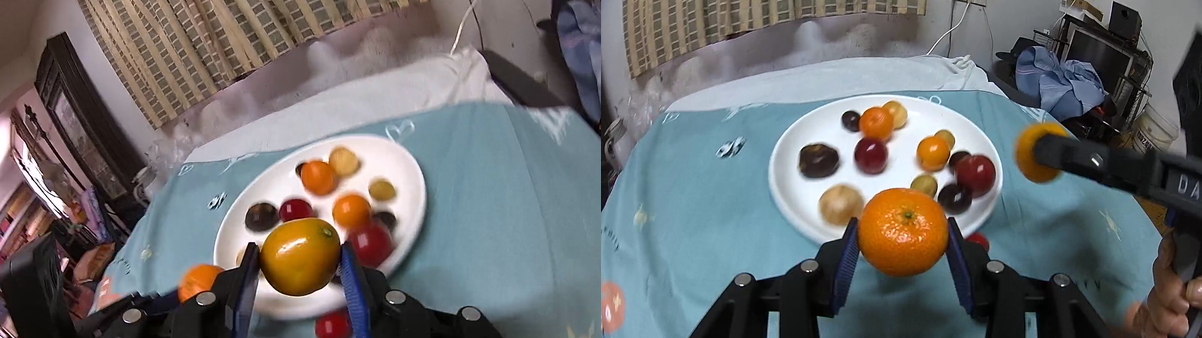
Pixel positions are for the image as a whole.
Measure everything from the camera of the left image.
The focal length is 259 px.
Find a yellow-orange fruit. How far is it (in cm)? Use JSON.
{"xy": [301, 256], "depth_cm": 11.5}
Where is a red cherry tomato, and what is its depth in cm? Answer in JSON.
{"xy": [332, 326], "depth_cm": 17.9}
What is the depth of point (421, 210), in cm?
20.5
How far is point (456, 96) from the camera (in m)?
0.32
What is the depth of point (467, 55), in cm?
36.8
